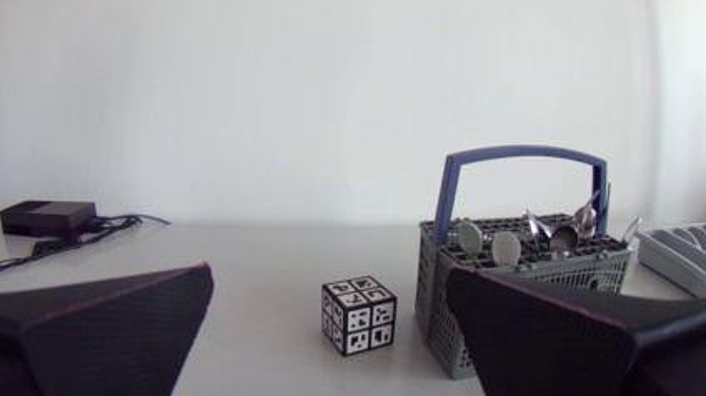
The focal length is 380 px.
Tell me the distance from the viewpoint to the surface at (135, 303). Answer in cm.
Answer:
6.5 centimeters
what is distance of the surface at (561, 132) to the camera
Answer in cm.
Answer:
82.0 centimeters
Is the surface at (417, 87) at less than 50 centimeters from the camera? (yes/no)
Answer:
no
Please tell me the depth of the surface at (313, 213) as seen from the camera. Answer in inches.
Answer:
32.1 inches
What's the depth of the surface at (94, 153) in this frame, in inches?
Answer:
29.2 inches
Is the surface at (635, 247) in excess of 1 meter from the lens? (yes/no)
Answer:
no
